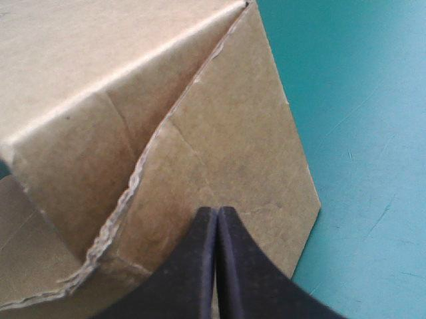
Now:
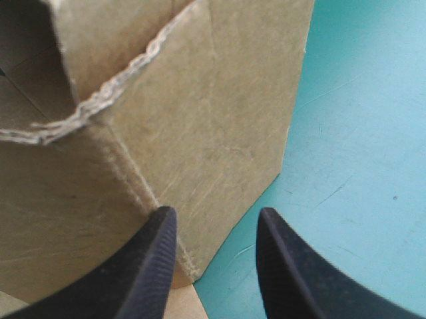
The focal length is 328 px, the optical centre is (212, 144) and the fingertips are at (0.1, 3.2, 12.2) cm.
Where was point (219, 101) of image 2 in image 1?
[218, 182]
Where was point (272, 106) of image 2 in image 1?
[278, 158]
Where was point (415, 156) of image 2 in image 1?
out of view
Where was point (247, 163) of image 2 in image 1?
[276, 215]
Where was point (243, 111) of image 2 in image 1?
[249, 176]
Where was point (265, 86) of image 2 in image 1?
[262, 147]
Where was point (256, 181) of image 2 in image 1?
[296, 226]
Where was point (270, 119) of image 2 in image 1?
[282, 169]
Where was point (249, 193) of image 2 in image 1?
[295, 239]
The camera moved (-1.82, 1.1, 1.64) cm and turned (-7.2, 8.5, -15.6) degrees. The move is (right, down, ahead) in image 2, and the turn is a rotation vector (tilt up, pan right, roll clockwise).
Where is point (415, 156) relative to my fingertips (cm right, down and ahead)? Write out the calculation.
Same point in image 1: out of view, so can't triangulate
Depth ≈ 25.5 cm
Right of the camera ≈ 15.6 cm
Down from the camera ≈ 1.0 cm
From the fingertips = (right, down, depth) - fingertips = (15.6, 1.0, 25.5) - (0.1, 3.2, 12.2) = (15.5, -2.2, 13.3) cm
Would the fingertips close on that exact spot? no
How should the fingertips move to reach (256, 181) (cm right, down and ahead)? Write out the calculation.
Same point in image 1: (296, 226)
Lens distortion: small
With the camera's turn undone = (296, 226) rotated by (7.2, -8.5, 15.6) degrees = (226, 195)
Disparity in x = 226 - 256 = -30 px
Pixels from centre = 226 - 212 = 14 px
Depth = (focal length × move right - pixels from centre × move ahead) / disparity = (328 × (-1.82) - 14 × 1.64) / (-30) = (-596.96 - 22.96) / (-30) = -619.92 / (-30) = 20.7 cm
Right of the camera = (x - centre x) × depth / focal length = (256 - 212) × 20.7 / 328 = 2.8 cm
Down from the camera = (y - centre y) × depth / focal length = (181 - 144) × 20.7 / 328 = 2.3 cm
From the fingertips = (right, down, depth) - fingertips = (2.8, 2.3, 20.7) - (0.1, 3.2, 12.2) = (2.7, -0.9, 8.5) cm
Would the fingertips close on that exact spot? no
